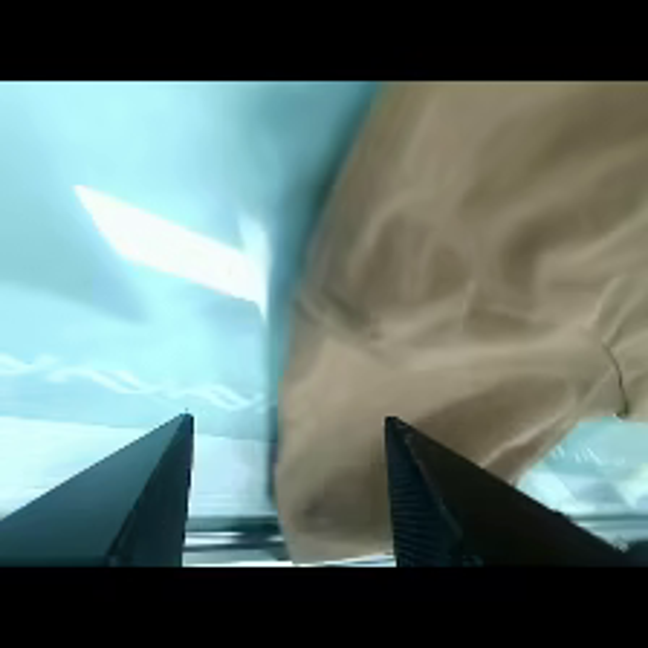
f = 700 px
**What is the distance between the surface at 258,166 and the surface at 351,250, measured point to point (m)?**
0.042 metres or so.

**please estimate depth for the surface at 172,148
I need it in m.**
I'd estimate 0.144 metres.

**From where this photo was taken, how far away is the surface at 351,250 (m)?**
About 0.188 metres.

**Need depth of the surface at 122,319 from the camera. I need it in m.**
Looks like 0.176 metres.

**Report the depth value at the surface at 368,128. I need it in m.**
0.159 metres.

**At what distance from the camera does the surface at 120,253 appear (m)?**
0.159 metres from the camera.

